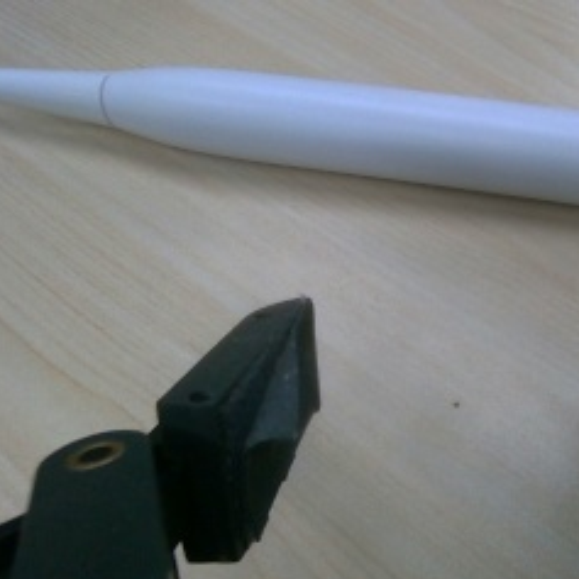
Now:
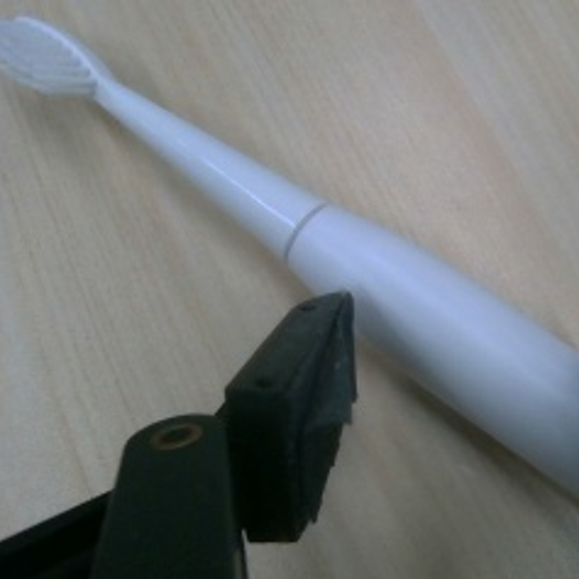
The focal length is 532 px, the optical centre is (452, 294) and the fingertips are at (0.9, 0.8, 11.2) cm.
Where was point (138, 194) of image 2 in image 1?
out of view
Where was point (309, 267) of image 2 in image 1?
[131, 122]
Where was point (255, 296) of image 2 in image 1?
[107, 173]
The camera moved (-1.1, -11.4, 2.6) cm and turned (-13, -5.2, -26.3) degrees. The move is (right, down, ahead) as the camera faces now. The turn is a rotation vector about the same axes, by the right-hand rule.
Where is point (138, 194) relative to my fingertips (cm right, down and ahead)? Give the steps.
In image 1: out of view, so can't triangulate
Estimated depth ≈ 12.9 cm
Right of the camera = (x - centre x) * depth / focal length = (138 - 452) * 12.9 / 532 = -7.6 cm
Down from the camera = (y - centre y) * depth / focal length = (194 - 294) * 12.9 / 532 = -2.4 cm
From the fingertips = (right, down, depth) - fingertips = (-7.6, -2.4, 12.9) - (0.9, 0.8, 11.2) = (-8.5, -3.2, 1.7) cm
Is that point where the fingertips would close? no
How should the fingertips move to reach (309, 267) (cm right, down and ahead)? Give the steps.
In image 1: (131, 122)
Lens distortion: small
Corrected for the turn = (131, 122) rotated by (13, 5.2, 26.3) degrees = (299, -141)
Shift in y = -141 - 267 = -408 px
Pixels from centre = -141 - 294 = -435 px
Depth = (focal length * move down - pixels from centre * move ahead) / shift = (532 * (-11.4) - (-435) * 2.6) / (-408) = (-6064.8 - (-1131)) / (-408) = -4933.8 / (-408) = 12.1 cm
Right of the camera = (x - centre x) * depth / focal length = (309 - 452) * 12.1 / 532 = -3.3 cm
Down from the camera = (y - centre y) * depth / focal length = (267 - 294) * 12.1 / 532 = -0.6 cm
From the fingertips = (right, down, depth) - fingertips = (-3.3, -0.6, 12.1) - (0.9, 0.8, 11.2) = (-4.2, -1.4, 0.9) cm
Is that point where the fingertips would close? maybe
